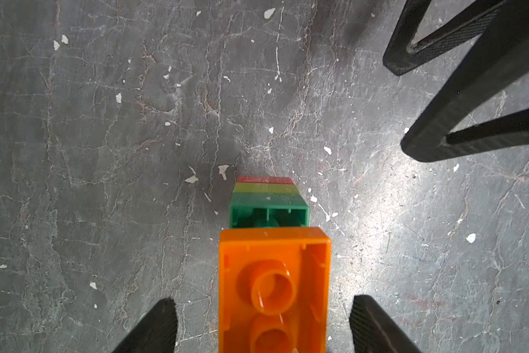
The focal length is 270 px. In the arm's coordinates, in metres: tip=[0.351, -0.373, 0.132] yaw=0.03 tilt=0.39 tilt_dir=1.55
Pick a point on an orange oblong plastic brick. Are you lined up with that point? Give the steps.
Orange oblong plastic brick: pixel (275, 262)
Where the gripper would land: (265, 316)
Error right in the image ~ 0.003 m
Error up in the image ~ 0.024 m
Image right, in the arm's axes = (cos(yaw), sin(yaw)) = (cos(0.03), sin(0.03)) = (1.000, 0.030)
Image up, in the arm's axes = (-sin(yaw), cos(yaw)) = (-0.030, 1.000)
Move = error right * image right + error up * image up = 0.003 * (1.000, 0.030) + 0.024 * (-0.030, 1.000) = (0.002, 0.024) m
Target = tip + move = (0.351, -0.373) + (0.002, 0.024) = (0.353, -0.349) m
Length of the move = sqrt(0.002**2 + 0.024**2) = 0.024 m
Lined up (within 0.02 m)? 0.024 >= 0.02, so no
